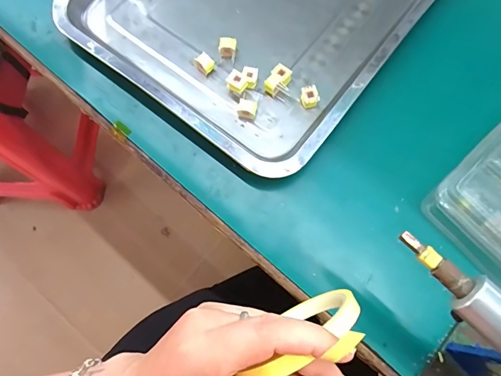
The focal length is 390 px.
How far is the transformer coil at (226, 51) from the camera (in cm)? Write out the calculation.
Endpoints: (232, 37), (232, 62)
Real size ≈ 2.4 cm
Apparent size = 62 − 37 = 25 px
Distance from the camera = focal length × real size / apparent size = 390 × 2.4 / 25 = 37.4 cm
